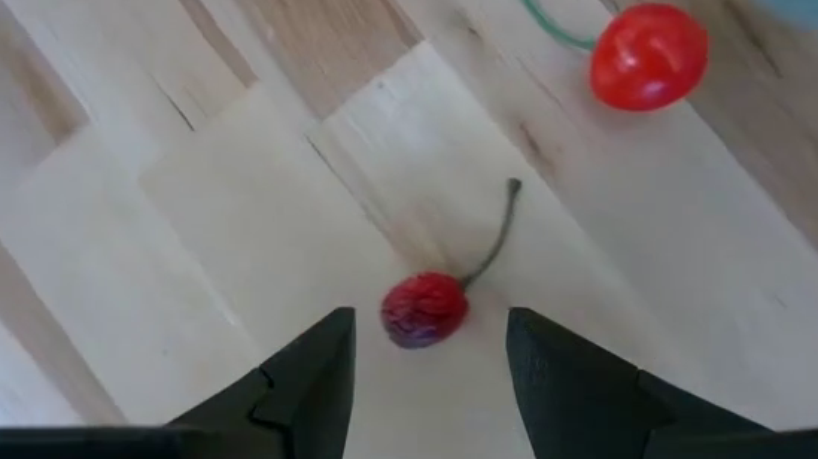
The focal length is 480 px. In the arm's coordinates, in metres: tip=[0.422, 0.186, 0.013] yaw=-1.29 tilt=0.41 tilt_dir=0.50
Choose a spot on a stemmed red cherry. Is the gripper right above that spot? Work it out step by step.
Stemmed red cherry: at (426, 307)
Going straight down, the gripper lands at: (442, 327)
Error right in the image ≈ -0.004 m
Error up in the image ≈ 0.004 m
Image right, in the arm's axes = (cos(yaw), sin(yaw)) = (cos(-1.29), sin(-1.29)) = (0.277, -0.961)
Image up, in the arm's axes = (-sin(yaw), cos(yaw)) = (0.961, 0.277)
Move = error right · image right + error up · image up = -0.004 · (0.277, -0.961) + 0.004 · (0.961, 0.277) = (0.003, 0.005) m
New position = tip + move = (0.422, 0.186) + (0.003, 0.005) = (0.425, 0.191) m
Length of the move = √(0.003² + 0.005²) = 0.006 m
Lined up (within 0.02 m)? 0.006 < 0.02, so yes
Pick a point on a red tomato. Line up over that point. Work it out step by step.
Red tomato: at (647, 55)
Going straight down, the gripper lands at: (442, 327)
Error right in the image ≈ 0.047 m
Error up in the image ≈ 0.062 m
Image right, in the arm's axes = (cos(yaw), sin(yaw)) = (cos(-1.29), sin(-1.29)) = (0.277, -0.961)
Image up, in the arm's axes = (-sin(yaw), cos(yaw)) = (0.961, 0.277)
Move = error right · image right + error up · image up = 0.047 · (0.277, -0.961) + 0.062 · (0.961, 0.277) = (0.073, -0.028) m
New position = tip + move = (0.422, 0.186) + (0.073, -0.028) = (0.495, 0.158) m
Length of the move = √(0.073² + (-0.028)²) = 0.078 m
Lined up already (within 0.02 m)? 0.078 ≥ 0.02, so no
